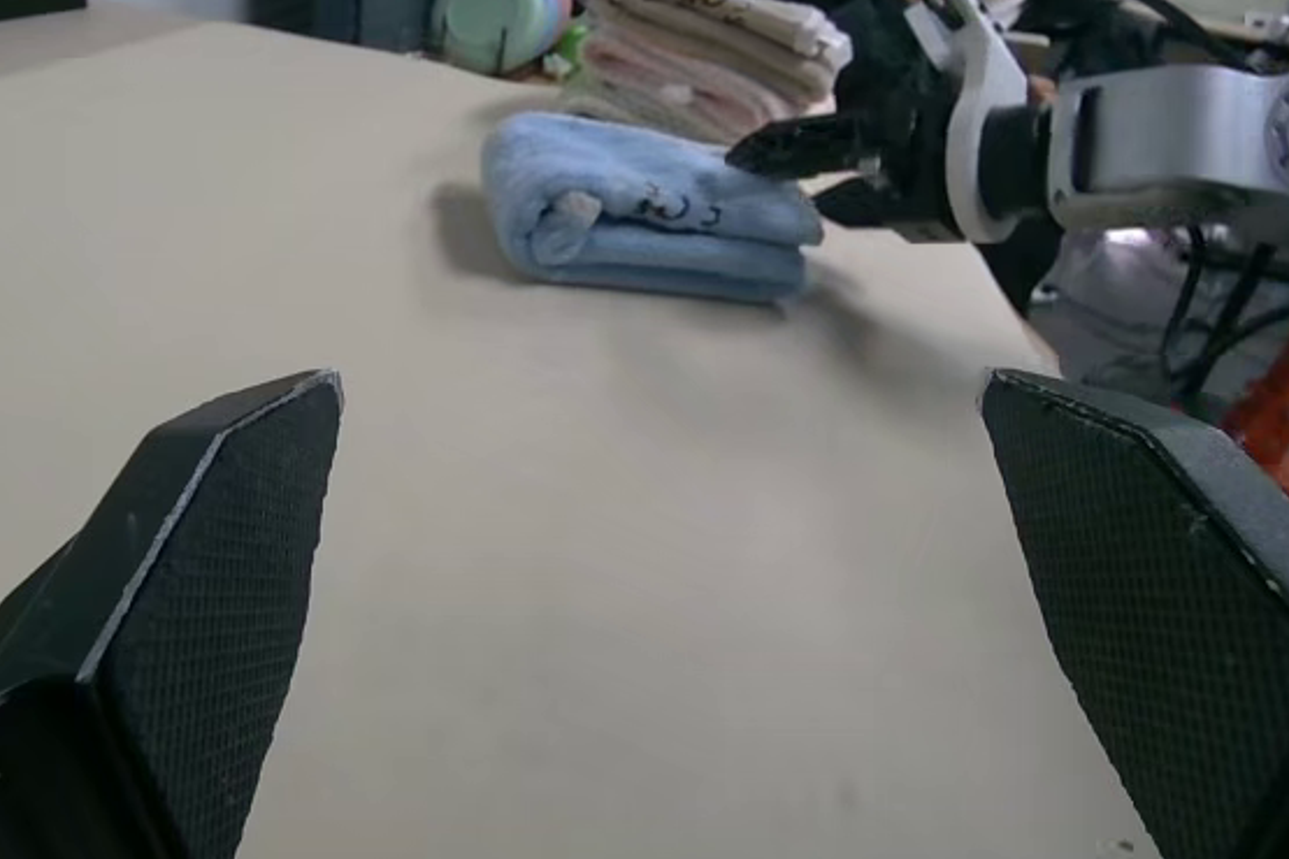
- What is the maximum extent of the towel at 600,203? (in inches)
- 6.0 in.
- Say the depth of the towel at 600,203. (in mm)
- 398 mm.
